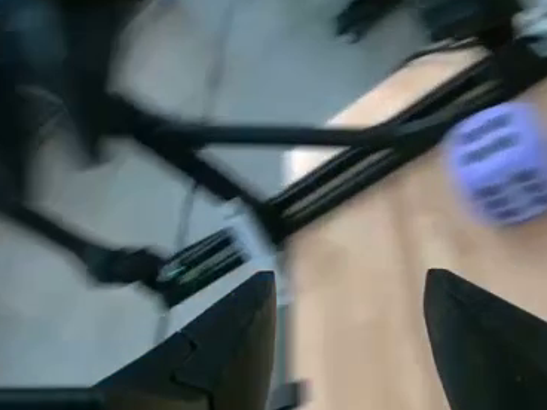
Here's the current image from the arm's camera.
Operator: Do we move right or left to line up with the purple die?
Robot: Right.
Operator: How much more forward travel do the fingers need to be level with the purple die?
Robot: 28.5 centimeters.
